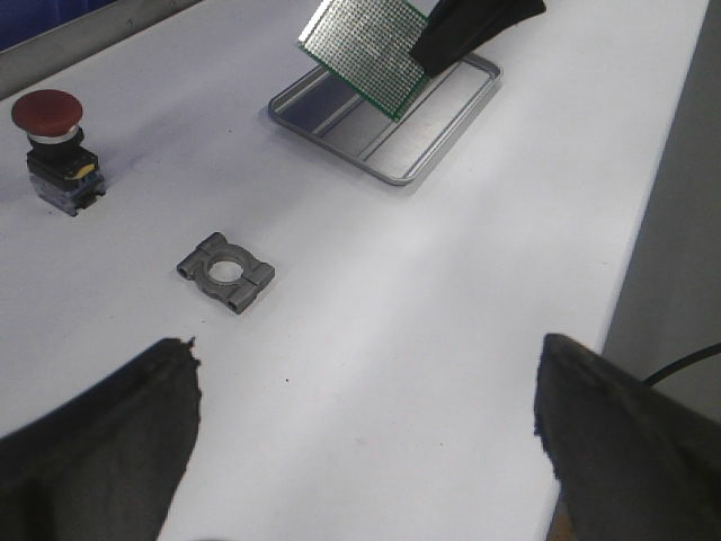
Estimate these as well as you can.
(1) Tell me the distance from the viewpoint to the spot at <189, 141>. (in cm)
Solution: 44.0 centimetres.
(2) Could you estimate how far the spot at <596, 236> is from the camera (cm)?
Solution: 47.3 centimetres.
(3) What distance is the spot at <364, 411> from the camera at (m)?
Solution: 0.333 metres.
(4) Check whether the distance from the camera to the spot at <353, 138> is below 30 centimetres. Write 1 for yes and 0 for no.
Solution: 0
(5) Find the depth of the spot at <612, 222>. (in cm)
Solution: 48.8 centimetres.
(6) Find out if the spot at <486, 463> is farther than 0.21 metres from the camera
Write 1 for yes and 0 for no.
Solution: 1
